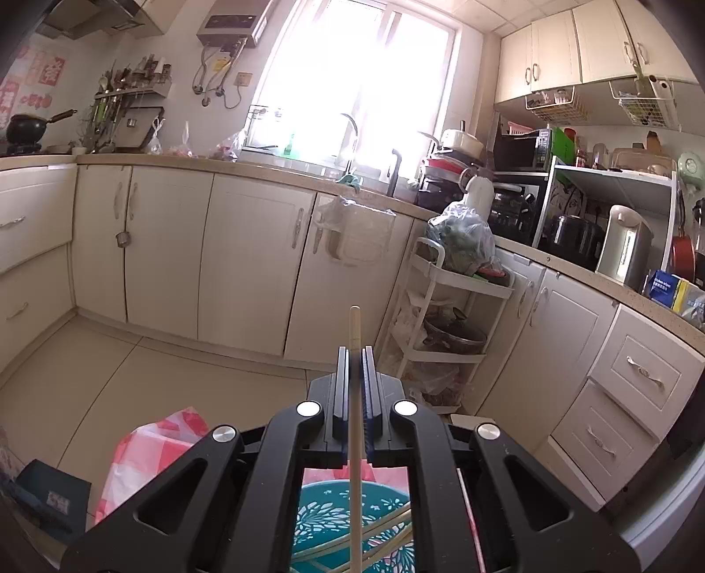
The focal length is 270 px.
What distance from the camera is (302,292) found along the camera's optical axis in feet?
3.25

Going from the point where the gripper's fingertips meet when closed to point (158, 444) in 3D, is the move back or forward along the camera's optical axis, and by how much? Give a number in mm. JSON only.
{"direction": "forward", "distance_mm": 100}

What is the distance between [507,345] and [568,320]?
277mm

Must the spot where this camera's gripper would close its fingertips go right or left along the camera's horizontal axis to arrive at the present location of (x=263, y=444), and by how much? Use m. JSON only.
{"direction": "left", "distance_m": 0.023}

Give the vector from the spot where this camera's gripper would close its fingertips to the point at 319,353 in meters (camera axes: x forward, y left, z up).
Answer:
(0.969, 0.127, -0.242)

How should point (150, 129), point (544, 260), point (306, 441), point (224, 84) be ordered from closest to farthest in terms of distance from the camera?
point (306, 441) → point (544, 260) → point (150, 129) → point (224, 84)

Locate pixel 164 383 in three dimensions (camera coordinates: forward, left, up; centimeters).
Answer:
(78.8, 69.2, -36.1)

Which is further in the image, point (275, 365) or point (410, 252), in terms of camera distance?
point (275, 365)

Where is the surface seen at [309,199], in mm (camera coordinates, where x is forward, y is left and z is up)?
(888, 138, 296)

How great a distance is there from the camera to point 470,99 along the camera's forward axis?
1327mm

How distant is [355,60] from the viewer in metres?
1.21

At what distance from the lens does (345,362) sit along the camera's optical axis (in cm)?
11.1

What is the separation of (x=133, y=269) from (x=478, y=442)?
1189 mm

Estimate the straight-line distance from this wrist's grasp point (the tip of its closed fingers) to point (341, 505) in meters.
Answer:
0.12

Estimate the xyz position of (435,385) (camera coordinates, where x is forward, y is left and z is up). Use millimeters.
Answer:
(997, -338, -393)

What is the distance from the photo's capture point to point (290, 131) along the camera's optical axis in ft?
4.25

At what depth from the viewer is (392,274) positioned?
3.372ft

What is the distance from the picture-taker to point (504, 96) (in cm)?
116.3

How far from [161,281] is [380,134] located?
1.35 m

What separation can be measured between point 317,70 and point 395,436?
1725 mm

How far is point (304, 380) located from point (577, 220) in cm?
133.3

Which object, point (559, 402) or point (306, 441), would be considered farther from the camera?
point (559, 402)

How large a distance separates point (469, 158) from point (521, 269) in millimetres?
684

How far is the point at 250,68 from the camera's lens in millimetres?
1055

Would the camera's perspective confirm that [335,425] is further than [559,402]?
No

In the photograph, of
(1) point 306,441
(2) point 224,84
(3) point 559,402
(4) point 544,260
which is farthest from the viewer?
(2) point 224,84

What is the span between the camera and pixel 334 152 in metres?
1.39
